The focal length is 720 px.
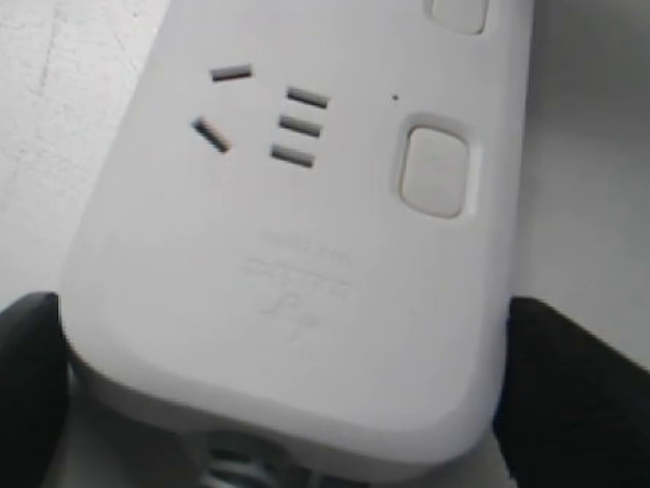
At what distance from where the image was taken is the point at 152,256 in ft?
0.326

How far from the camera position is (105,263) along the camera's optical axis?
3.86 inches

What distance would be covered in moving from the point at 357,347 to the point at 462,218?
1.06 inches

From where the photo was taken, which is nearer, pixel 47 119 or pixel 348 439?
pixel 348 439

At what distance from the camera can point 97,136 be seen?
14.0 centimetres

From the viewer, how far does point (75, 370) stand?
97 mm

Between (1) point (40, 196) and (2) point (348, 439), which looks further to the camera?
(1) point (40, 196)

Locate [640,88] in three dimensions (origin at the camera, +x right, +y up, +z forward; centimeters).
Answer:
(7.3, 3.6, 17.0)

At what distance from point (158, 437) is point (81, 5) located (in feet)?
0.302

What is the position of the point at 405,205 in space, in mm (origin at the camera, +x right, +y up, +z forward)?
(12, 6, 110)

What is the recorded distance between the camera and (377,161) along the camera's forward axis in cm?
11.2

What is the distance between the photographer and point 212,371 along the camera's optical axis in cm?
9.5

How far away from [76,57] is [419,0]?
7.1 centimetres

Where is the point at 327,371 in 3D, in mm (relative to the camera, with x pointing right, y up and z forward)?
(0, -17, 98)

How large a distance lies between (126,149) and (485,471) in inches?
2.73

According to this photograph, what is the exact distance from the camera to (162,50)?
4.44 inches

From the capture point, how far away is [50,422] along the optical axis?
89 mm

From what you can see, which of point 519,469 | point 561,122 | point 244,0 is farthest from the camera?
point 561,122

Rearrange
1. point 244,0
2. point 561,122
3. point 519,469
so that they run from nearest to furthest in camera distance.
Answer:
point 519,469 < point 244,0 < point 561,122

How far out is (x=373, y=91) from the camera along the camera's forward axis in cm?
11.6

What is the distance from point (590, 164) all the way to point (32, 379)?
0.122 m

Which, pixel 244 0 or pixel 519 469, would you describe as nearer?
pixel 519 469

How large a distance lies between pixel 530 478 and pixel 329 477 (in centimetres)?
3.7
